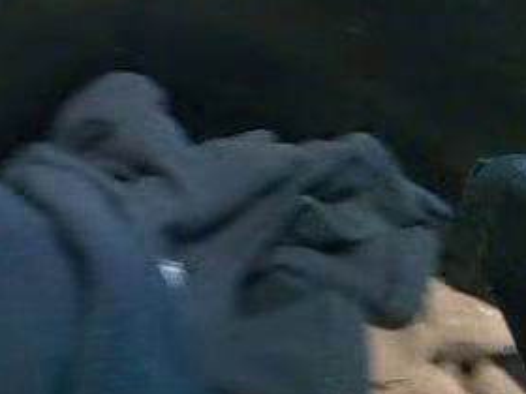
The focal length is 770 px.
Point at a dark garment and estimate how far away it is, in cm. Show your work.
Position in the image: (309, 241)
Opposite edges: (104, 78), (364, 328)
Span in the image = sqrt((364 - 104)**2 + (328 - 78)**2) = 361 px
Actual span ~ 12.9 cm
Depth = focal length * actual span / span in the image = 770 * 12.9 / 361 = 27.5 cm
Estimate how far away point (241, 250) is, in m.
0.276
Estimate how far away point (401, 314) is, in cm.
29.7
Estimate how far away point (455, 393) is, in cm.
29.0
